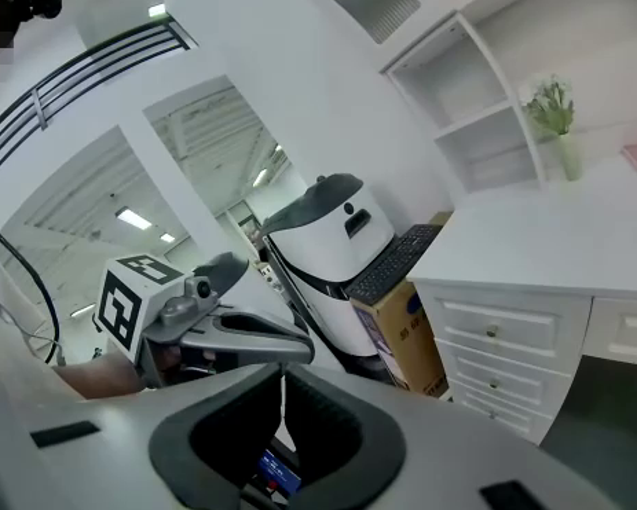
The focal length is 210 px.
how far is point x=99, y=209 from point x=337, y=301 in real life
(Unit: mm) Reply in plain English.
It's about 3122 mm.
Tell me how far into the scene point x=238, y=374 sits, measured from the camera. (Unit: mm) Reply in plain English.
It's 81 mm away.
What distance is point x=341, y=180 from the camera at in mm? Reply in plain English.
About 898 mm from the camera.
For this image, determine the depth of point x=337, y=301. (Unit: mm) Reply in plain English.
Maybe 892 mm.
